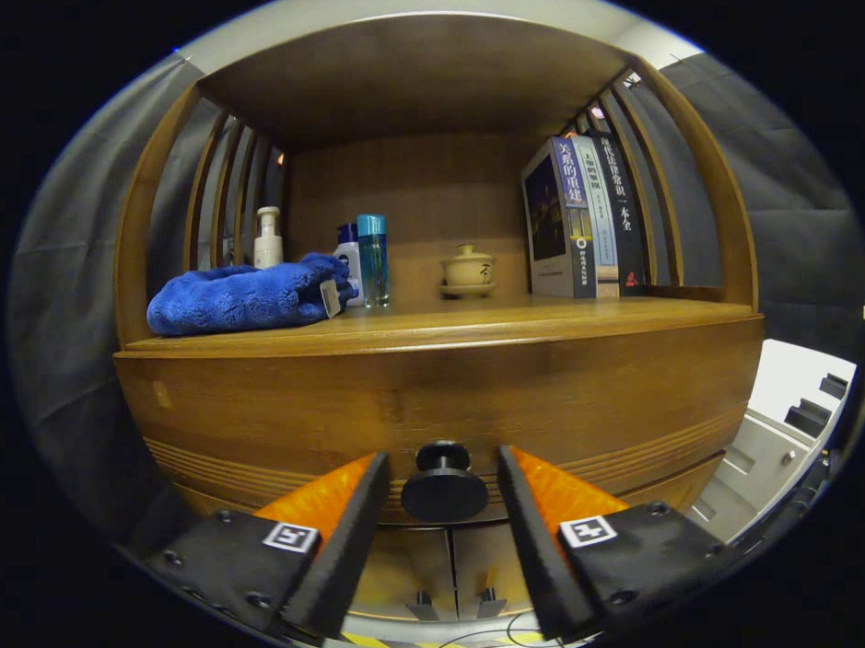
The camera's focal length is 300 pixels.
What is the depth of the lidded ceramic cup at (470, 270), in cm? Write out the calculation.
Actual size ≈ 7.0 cm
Endpoints: (443, 272), (492, 270)
Apparent size = √((492 - 443)² + (272 - 270)²) = 49 px
Distance from the camera = focal length × actual size / apparent size = 300 × 7.0 / 49 = 42.9 cm
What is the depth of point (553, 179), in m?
0.314
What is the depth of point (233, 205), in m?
0.307
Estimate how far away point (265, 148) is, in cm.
34.1
